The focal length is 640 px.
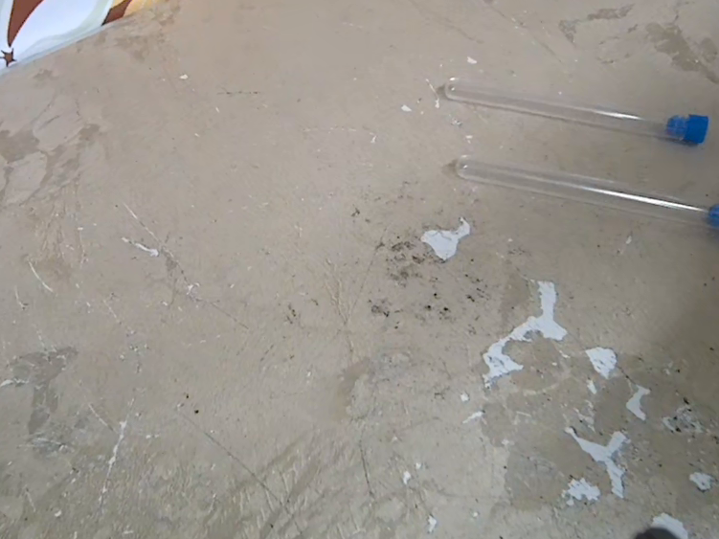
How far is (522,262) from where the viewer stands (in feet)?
1.183

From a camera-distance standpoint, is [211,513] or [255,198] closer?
[211,513]

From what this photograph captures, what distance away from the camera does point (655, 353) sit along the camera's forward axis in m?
0.330

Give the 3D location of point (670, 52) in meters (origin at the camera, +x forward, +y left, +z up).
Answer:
(0.474, -0.223, 0.149)

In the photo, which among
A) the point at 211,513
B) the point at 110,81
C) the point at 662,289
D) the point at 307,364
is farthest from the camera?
the point at 110,81

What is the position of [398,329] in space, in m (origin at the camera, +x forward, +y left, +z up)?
(0.334, -0.018, -0.027)

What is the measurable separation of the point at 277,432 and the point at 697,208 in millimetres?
267

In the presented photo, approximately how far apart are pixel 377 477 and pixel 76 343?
164 mm

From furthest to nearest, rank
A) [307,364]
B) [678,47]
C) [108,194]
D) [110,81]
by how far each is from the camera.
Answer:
[678,47] → [110,81] → [108,194] → [307,364]

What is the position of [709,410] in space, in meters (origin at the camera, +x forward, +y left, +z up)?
(0.314, -0.158, -0.058)

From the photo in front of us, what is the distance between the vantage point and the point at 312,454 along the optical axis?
0.973 feet

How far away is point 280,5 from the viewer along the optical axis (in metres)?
0.510

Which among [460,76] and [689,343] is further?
[460,76]

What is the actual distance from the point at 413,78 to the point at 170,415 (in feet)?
0.899

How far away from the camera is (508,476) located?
0.294 metres

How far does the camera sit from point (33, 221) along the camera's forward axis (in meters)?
0.371

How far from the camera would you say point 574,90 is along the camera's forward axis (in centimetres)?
44.8

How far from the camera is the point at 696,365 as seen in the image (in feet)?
1.073

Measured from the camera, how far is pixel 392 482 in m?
0.290

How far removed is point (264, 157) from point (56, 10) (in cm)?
24.5

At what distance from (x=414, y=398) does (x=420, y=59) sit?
0.830 ft

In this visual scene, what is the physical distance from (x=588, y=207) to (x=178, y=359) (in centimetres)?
24.4

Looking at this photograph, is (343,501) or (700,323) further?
(700,323)
